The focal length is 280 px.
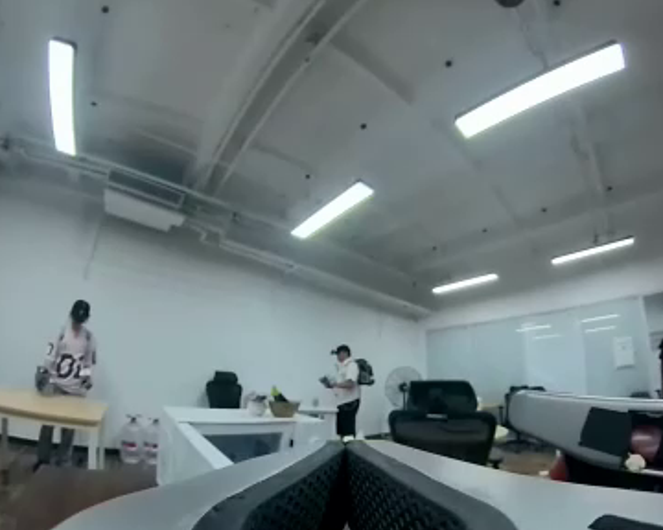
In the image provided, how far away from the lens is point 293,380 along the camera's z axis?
13.903ft

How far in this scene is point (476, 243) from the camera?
4995 millimetres

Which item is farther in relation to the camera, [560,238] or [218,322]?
[560,238]

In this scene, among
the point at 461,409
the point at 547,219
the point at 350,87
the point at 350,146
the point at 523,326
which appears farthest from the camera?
the point at 523,326

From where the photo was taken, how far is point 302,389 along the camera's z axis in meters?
4.287

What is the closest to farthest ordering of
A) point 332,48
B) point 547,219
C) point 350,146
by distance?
point 332,48, point 350,146, point 547,219

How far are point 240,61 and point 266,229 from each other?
2.741m

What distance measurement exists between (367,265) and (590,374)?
485.8 cm

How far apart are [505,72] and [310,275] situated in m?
3.713

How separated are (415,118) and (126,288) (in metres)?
4.026

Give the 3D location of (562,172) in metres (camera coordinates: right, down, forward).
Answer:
(3.141, -1.385, 3.150)

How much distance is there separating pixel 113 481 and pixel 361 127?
11.681 ft

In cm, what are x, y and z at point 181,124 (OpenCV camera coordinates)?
(-161.7, -157.6, 273.9)

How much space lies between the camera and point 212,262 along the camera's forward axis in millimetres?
4009

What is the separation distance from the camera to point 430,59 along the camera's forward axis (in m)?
2.188

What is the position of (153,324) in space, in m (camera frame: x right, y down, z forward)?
(-2.350, 0.731, 3.251)

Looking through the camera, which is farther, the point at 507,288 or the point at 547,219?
the point at 507,288

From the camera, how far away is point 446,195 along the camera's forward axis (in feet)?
13.018

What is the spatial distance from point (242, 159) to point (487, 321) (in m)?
5.484

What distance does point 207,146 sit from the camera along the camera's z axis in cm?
290.1

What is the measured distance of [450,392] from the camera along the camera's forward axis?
119.8 cm

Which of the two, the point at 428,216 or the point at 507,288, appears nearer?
the point at 428,216

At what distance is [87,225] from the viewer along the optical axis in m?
3.017
